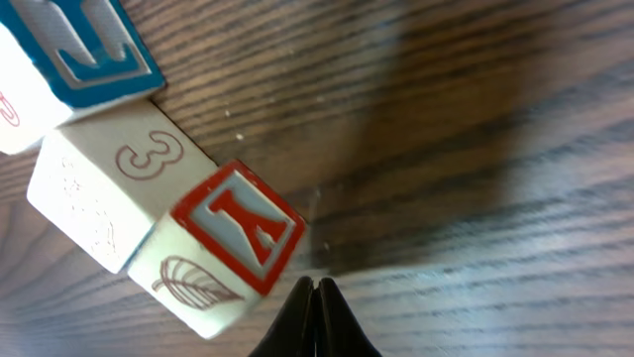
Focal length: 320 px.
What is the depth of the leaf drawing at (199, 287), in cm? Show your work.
Real size ≈ 1.8 cm
Edge pixels: (161, 270), (228, 301)
Apparent size = √((228 − 161)² + (301 − 270)²) = 74 px
Distance from the camera = focal length × real size / apparent size = 320 × 1.8 / 74 = 7.8 cm
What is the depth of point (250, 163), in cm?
9.3
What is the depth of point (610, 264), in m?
0.07
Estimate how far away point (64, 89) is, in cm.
6.8
